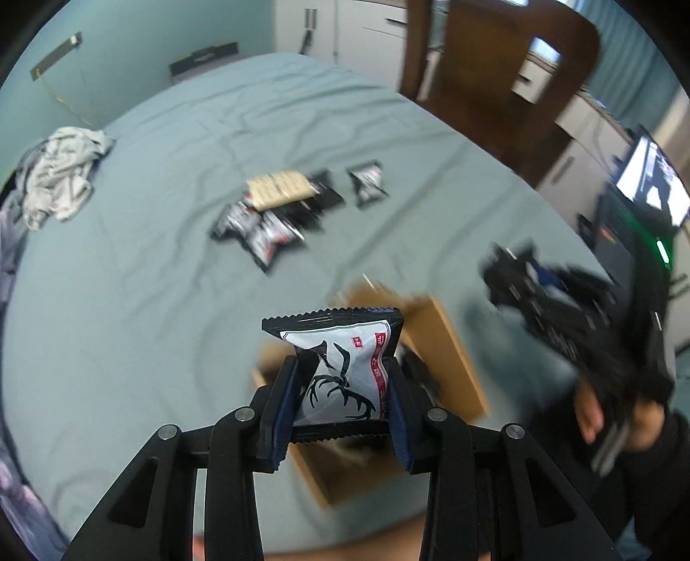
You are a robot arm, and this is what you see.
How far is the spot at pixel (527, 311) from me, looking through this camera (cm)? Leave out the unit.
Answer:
16.6
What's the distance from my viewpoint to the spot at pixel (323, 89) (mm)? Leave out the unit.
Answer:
486
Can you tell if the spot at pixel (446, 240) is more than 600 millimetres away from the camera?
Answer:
No.
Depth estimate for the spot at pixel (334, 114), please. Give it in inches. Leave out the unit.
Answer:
17.3
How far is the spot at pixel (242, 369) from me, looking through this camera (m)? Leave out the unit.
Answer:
0.255
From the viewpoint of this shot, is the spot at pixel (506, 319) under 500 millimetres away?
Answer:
Yes.
